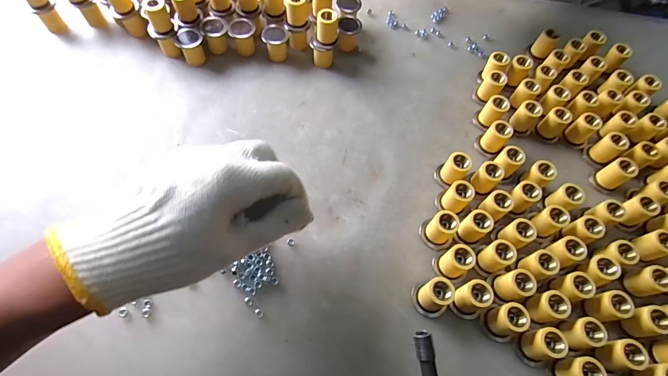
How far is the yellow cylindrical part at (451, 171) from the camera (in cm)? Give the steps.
Edge pixels: (467, 155), (440, 183)
Actual span ≈ 3.9 cm
Span in the image = sqrt((467 - 440)^2 + (183 - 155)^2) = 39 px
Focal length ≈ 360 px
Depth = focal length * actual span / span in the image = 360 * 3.9 / 39 = 36.0 cm
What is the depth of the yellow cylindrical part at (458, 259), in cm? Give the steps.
Edge pixels: (440, 274), (472, 250)
Actual span ≈ 3.5 cm
Span in the image = sqrt((472 - 440)^2 + (274 - 250)^2) = 40 px
Depth = focal length * actual span / span in the image = 360 * 3.5 / 40 = 31.5 cm
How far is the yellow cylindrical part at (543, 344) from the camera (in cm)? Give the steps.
Edge pixels: (519, 345), (568, 345)
Actual span ≈ 3.9 cm
Span in the image = 568 - 519 = 49 px
Depth = focal length * actual span / span in the image = 360 * 3.9 / 49 = 28.7 cm
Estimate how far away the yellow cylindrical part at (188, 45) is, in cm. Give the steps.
Edge pixels: (191, 28), (191, 66)
Actual span ≈ 4.3 cm
Span in the image = 66 - 28 = 38 px
Depth = focal length * actual span / span in the image = 360 * 4.3 / 38 = 40.7 cm
